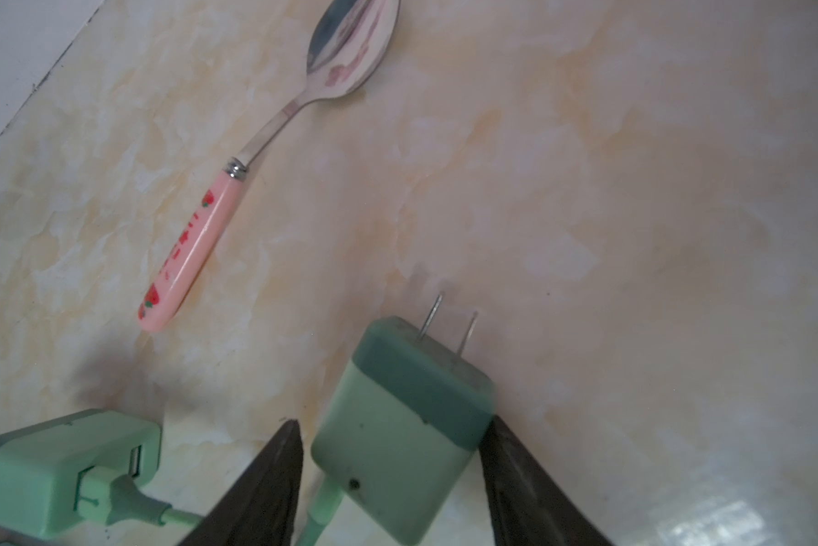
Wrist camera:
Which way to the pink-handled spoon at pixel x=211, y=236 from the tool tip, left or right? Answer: It's left for the pink-handled spoon at pixel x=211, y=236.
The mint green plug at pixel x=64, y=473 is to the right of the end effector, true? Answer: Nope
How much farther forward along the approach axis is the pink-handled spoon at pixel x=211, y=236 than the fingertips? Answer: Close to 61 mm.
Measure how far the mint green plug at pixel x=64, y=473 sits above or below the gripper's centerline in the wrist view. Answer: I'd say 26 mm down.
